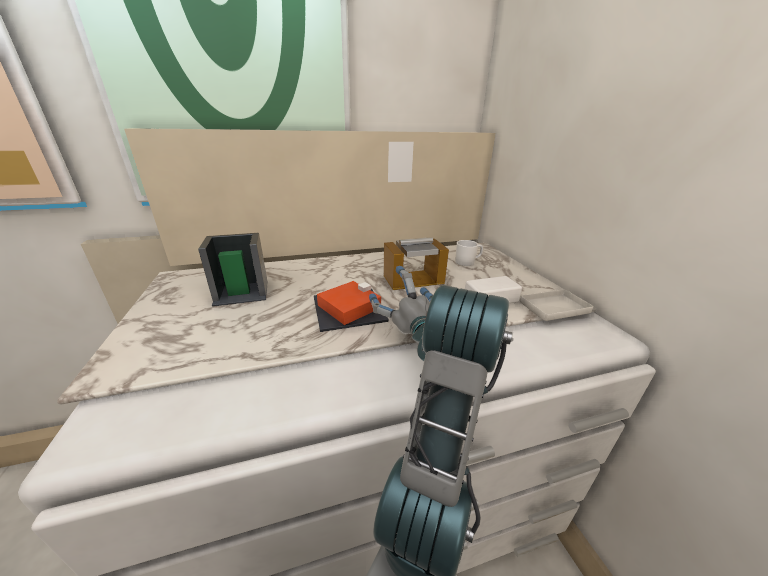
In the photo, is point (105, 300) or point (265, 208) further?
point (105, 300)

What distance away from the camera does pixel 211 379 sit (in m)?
0.717

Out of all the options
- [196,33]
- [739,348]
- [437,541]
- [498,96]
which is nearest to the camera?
[437,541]

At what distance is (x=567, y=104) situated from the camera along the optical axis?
1.014 m

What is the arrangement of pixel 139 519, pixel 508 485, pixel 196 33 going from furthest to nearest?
pixel 196 33 → pixel 508 485 → pixel 139 519

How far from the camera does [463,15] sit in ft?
4.088

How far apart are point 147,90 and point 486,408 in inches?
55.99

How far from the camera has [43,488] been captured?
0.511 m

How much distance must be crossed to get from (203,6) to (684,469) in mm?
1934

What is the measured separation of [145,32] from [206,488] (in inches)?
51.40

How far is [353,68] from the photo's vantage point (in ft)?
4.012

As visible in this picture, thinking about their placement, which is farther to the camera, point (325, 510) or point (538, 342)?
point (538, 342)

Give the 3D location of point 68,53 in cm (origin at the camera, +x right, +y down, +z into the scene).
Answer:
(-100.8, -74.9, 99.0)

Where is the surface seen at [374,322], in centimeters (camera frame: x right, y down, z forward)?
(-2.8, 10.0, 89.8)

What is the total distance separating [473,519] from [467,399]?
78.6cm

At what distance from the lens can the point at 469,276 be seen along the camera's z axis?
119.3 centimetres

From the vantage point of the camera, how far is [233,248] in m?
1.025

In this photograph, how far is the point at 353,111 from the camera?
129.1cm

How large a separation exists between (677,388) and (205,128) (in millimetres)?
1672

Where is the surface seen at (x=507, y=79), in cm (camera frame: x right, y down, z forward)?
(50.3, -84.9, 126.2)

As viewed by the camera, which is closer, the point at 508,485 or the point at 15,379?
the point at 508,485

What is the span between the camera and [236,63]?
1067 mm

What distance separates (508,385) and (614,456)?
1.983ft
